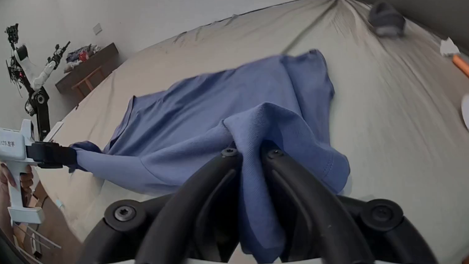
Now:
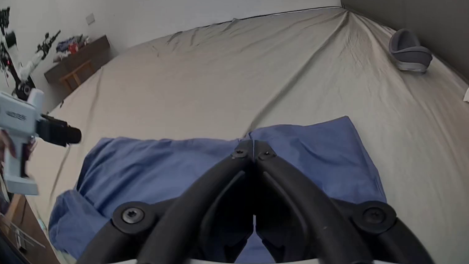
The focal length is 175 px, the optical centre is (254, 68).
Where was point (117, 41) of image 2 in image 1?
[125, 47]
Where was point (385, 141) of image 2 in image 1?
[359, 85]
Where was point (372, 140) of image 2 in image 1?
[348, 85]
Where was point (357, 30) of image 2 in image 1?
[343, 10]
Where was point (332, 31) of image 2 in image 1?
[320, 12]
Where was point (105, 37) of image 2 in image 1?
[113, 44]
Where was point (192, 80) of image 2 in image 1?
[199, 65]
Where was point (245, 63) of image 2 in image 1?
[243, 47]
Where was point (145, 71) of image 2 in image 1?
[156, 66]
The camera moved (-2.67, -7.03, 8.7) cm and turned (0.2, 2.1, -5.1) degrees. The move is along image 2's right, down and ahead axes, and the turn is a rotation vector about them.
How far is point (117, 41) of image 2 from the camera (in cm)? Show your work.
Match in image 1: (125, 47)
Lens distortion: too large to triangulate
Depth by eye ≈ 148.4 cm
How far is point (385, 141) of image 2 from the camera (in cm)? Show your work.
Match in image 1: (359, 85)
Lens distortion: too large to triangulate
Depth by eye ≈ 22.5 cm
